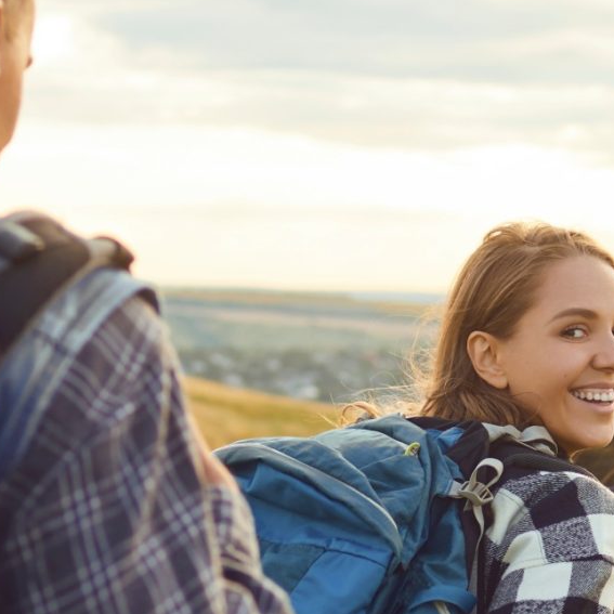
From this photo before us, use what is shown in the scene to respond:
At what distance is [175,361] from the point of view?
2.07 meters

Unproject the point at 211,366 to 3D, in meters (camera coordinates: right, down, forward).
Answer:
(-3.75, 2.34, 54.25)

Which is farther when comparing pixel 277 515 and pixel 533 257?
pixel 533 257

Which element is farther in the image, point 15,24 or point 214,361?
point 214,361

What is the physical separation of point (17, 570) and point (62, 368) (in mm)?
281

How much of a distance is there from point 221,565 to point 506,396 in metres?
2.41

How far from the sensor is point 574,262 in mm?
4441

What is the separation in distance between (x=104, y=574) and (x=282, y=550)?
1.69 metres

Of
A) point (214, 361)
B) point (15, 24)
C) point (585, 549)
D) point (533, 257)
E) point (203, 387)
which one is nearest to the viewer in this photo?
point (15, 24)

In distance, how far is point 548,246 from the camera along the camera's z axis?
4503 mm

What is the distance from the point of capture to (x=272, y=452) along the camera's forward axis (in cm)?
380

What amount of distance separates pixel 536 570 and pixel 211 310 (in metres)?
53.2

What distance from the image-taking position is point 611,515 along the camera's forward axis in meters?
3.61

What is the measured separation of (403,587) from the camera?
11.7ft

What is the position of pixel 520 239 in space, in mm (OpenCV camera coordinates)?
(715, -225, 4601)

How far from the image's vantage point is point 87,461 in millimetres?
1904

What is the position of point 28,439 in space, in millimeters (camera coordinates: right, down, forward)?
(-382, 181, 1893)

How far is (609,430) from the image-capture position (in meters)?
4.39

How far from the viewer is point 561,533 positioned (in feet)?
11.7

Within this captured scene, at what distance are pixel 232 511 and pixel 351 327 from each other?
47949 mm

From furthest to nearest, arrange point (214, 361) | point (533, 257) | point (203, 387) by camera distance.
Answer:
1. point (214, 361)
2. point (203, 387)
3. point (533, 257)

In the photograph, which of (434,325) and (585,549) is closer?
(585,549)

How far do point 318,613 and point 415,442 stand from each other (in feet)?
2.12
